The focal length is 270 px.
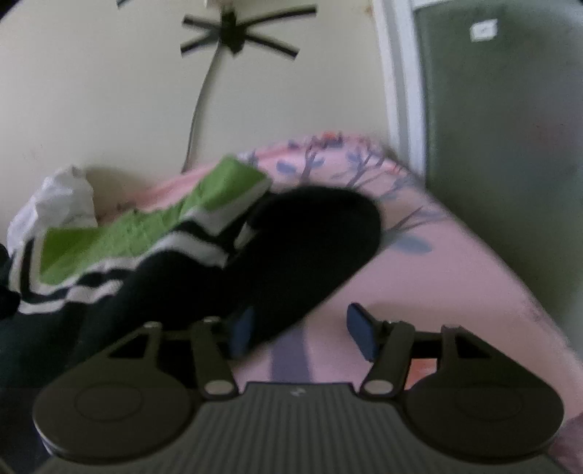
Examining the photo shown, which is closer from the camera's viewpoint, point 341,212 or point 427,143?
point 341,212

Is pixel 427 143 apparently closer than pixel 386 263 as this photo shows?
No

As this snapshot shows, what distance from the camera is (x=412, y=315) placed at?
6.30 inches

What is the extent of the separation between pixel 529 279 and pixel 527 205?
8.8 centimetres

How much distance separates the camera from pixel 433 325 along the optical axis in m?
0.15

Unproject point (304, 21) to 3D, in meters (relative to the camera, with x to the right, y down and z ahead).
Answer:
(0.008, -0.366, 0.334)

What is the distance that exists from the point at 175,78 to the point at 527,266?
0.58 m

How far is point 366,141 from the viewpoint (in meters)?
0.45

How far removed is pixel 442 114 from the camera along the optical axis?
1.020ft

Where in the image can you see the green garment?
(120,237)

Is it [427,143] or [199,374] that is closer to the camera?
[199,374]

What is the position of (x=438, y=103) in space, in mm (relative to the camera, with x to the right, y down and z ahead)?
(197, -199, 310)

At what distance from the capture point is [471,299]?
0.518 ft

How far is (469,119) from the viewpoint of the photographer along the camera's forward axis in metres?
0.26

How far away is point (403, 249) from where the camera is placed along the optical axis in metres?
0.21

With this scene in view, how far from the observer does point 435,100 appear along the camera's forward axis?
314mm

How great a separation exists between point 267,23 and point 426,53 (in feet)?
0.83

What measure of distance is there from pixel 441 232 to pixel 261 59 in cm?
37.7
